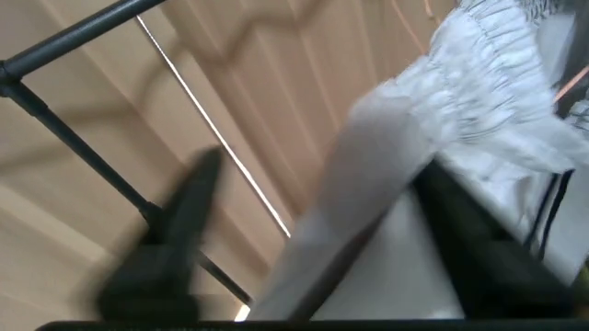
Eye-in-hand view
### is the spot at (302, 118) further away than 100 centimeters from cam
no

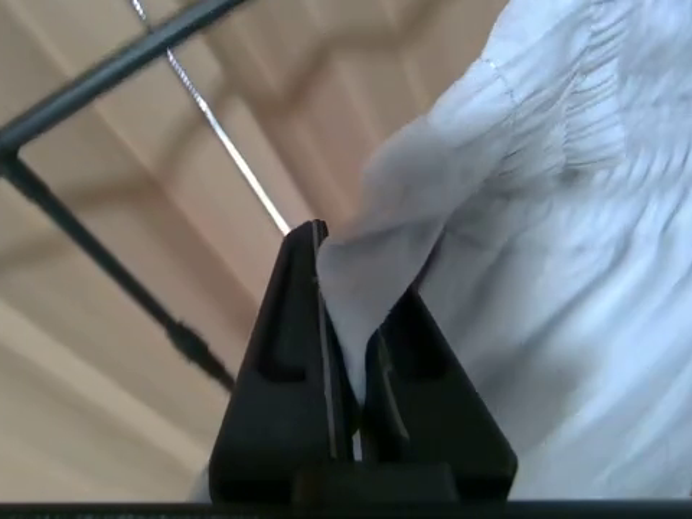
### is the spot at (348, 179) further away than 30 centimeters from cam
yes

